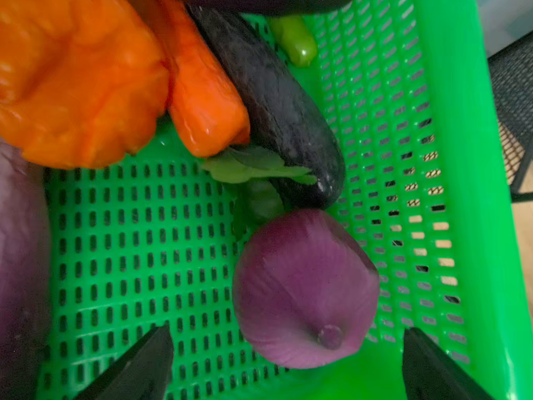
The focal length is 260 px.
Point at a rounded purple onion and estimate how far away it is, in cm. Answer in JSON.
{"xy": [304, 289], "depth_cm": 10.8}
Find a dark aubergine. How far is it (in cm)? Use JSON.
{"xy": [282, 118], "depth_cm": 14.2}
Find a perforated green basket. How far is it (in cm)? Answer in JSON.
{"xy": [472, 171], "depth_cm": 10.5}
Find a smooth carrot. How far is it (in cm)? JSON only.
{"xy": [206, 103], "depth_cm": 12.7}
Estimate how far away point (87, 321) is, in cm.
13.2
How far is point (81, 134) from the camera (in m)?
0.097
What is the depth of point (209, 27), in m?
0.145
